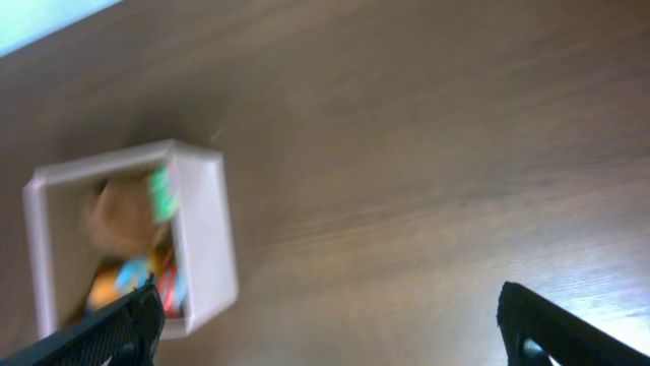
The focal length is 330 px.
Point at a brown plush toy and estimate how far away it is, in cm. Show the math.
Position in the image: (127, 234)
Edge pixels: (117, 179), (136, 255)
Apparent size = sqrt((136 - 117)**2 + (255 - 179)**2) = 78 px
True size ~ 9.3 cm
Distance from the camera = focal length * true size / apparent size = 330 * 9.3 / 78 = 39.3 cm
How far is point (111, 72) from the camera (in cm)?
47.9
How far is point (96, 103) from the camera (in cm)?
48.2
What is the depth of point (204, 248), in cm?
38.1
